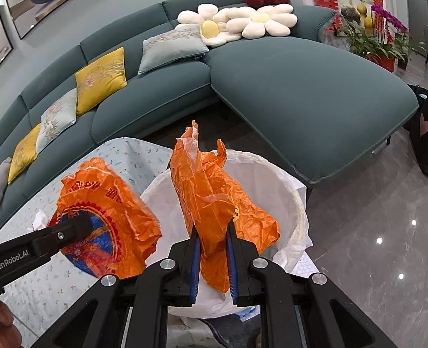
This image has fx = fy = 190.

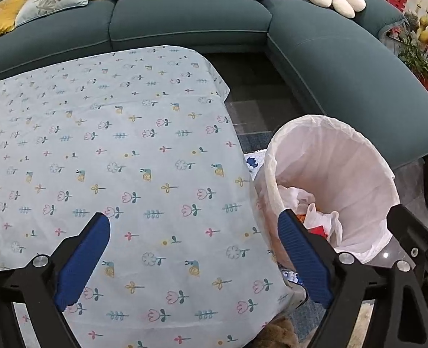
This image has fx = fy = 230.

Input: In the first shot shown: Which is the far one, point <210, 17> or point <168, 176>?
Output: point <210, 17>
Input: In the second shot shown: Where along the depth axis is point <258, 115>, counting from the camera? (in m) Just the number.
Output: 0.999
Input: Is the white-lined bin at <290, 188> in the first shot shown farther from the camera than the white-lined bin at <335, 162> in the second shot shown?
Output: No.
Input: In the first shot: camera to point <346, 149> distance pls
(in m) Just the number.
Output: 0.401
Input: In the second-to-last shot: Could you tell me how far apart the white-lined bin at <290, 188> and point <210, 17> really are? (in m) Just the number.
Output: 1.463
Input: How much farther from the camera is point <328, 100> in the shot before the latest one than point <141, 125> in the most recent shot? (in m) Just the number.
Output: 0.121
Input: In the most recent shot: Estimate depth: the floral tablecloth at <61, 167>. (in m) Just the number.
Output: 0.285
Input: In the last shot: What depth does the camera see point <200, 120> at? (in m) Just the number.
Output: 0.356
